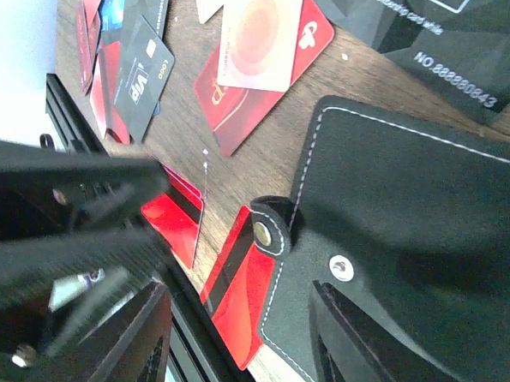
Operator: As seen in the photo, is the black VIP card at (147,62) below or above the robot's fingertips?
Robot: Above.
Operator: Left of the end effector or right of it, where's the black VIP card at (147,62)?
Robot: Left.
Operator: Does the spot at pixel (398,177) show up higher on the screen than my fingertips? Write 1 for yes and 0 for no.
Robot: 1.
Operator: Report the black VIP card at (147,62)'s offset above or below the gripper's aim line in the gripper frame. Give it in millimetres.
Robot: Up by 47 mm.
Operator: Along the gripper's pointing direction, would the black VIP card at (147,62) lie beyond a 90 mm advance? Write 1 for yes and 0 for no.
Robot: 1
